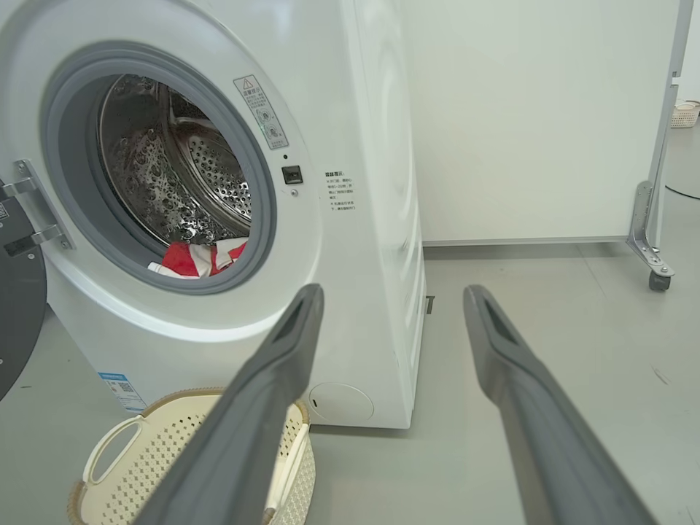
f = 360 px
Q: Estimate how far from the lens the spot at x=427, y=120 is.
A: 99.4 centimetres
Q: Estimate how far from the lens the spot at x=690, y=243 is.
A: 104.7 centimetres
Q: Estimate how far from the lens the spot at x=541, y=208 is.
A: 101.3 centimetres
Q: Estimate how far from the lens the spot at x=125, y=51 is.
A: 42.8 centimetres
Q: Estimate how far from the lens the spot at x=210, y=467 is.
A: 6.0 centimetres
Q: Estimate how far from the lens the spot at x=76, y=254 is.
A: 60.4 centimetres
